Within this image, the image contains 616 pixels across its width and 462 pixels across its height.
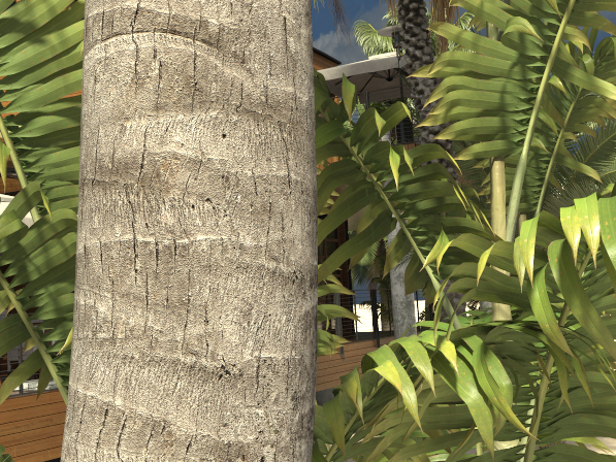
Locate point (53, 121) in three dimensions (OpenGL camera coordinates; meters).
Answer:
(-0.81, 0.35, -2.89)

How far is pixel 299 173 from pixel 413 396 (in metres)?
0.95

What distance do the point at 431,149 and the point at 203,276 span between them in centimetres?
165

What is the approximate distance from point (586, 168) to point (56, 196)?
3853mm

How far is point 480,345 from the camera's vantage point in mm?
2351

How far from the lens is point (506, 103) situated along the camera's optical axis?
3227 mm

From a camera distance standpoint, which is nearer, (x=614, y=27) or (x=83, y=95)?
(x=83, y=95)

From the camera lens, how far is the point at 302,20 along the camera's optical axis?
1.52 meters

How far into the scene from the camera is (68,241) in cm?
270

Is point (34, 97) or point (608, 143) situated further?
point (608, 143)

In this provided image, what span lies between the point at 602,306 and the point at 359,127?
0.99 metres

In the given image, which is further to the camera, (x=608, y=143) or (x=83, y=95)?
(x=608, y=143)

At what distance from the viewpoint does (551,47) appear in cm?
329

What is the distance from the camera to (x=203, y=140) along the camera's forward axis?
1372mm

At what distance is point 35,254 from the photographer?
2.75m

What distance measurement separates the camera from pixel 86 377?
141 centimetres

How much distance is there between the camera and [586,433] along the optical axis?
2861 mm

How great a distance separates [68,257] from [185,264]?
1.47 m

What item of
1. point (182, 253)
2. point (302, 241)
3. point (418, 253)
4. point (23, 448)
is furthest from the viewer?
point (23, 448)

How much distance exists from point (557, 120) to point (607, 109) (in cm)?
231

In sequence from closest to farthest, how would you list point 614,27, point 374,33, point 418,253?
point 418,253
point 614,27
point 374,33

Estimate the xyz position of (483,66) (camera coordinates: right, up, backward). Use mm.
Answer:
(619, 581, -3205)

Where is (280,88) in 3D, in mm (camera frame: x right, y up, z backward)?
(-44, 227, -1444)
